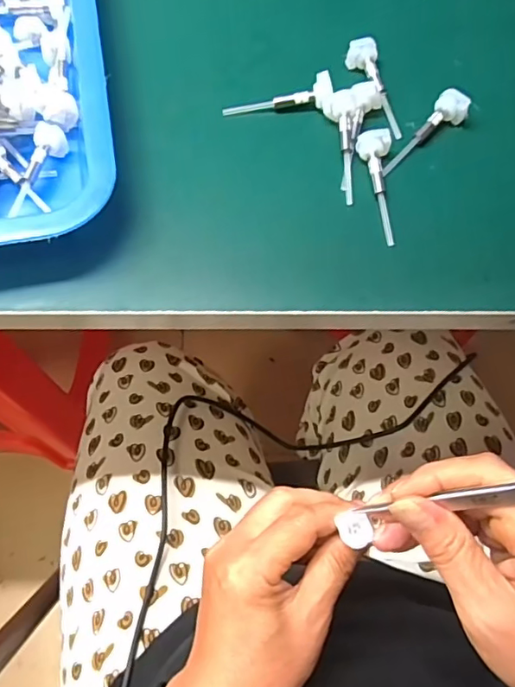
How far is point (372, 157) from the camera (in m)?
0.285
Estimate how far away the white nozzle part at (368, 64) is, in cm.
31.5
